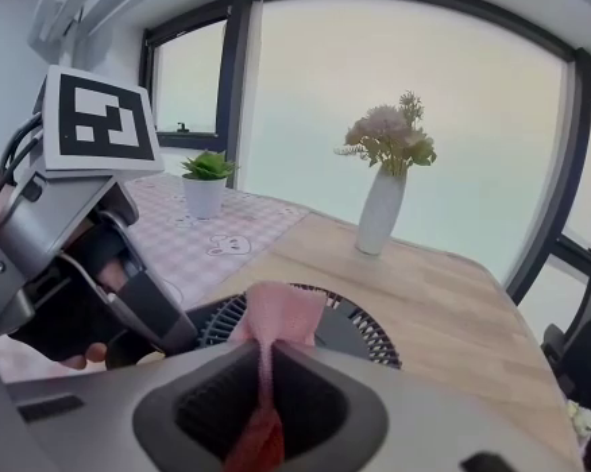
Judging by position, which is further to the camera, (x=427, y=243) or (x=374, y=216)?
(x=427, y=243)

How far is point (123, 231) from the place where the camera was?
0.266 feet

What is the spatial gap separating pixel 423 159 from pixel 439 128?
677 millimetres

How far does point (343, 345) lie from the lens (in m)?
0.136

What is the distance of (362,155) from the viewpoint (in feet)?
1.410

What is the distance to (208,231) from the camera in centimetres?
41.2

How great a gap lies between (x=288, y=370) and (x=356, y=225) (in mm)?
558

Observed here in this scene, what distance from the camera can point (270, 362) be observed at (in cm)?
9.6

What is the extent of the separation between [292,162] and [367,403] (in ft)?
3.694

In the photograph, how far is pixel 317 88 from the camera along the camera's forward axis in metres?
0.886

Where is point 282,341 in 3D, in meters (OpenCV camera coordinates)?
(-0.006, 0.056, 0.100)

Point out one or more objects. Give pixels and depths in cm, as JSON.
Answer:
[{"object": "pink cloth", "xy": [275, 317], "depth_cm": 10.7}]

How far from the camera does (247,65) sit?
91.4 centimetres

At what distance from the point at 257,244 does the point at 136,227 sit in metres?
0.278

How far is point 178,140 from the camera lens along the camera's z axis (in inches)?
46.82

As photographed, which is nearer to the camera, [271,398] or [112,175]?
[112,175]

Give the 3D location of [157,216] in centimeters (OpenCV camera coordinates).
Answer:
(-34.1, -5.1, 43.6)

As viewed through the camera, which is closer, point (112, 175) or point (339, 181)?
point (112, 175)
